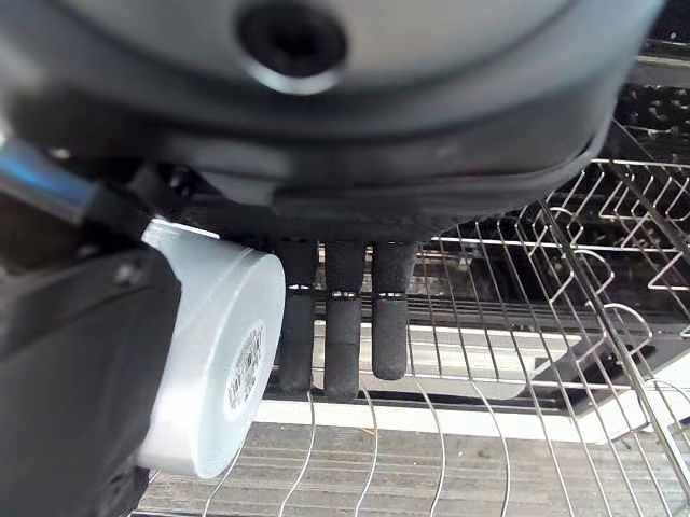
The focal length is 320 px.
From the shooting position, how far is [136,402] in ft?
0.227

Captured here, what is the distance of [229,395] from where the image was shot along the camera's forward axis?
3.59 inches

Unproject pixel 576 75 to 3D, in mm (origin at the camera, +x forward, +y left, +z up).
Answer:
(47, -35, 29)

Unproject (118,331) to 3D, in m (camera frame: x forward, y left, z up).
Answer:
(0.062, 0.043, -0.012)

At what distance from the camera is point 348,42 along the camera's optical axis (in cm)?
4.3

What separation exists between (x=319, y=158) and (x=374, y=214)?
0.023 metres

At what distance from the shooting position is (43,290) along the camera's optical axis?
0.047 m

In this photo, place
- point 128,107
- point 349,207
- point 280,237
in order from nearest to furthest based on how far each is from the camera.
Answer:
point 128,107, point 349,207, point 280,237

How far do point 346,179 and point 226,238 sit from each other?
0.190 feet

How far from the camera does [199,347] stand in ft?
0.260

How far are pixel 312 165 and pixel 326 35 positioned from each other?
22 mm

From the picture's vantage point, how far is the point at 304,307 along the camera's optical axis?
0.150 meters

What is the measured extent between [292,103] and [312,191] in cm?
1.9

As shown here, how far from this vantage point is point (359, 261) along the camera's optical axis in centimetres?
14.6

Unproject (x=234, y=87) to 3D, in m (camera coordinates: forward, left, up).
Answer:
(0.048, 0.016, 0.027)

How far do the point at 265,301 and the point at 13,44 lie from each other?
0.079 metres

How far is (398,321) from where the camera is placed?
14.9 centimetres

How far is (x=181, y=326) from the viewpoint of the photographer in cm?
8.1

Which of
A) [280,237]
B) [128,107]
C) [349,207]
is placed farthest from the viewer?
[280,237]

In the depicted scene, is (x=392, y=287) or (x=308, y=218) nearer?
(x=308, y=218)

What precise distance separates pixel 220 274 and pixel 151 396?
0.110 feet

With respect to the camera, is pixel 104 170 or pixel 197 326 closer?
pixel 104 170

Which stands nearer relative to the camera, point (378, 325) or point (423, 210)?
point (423, 210)
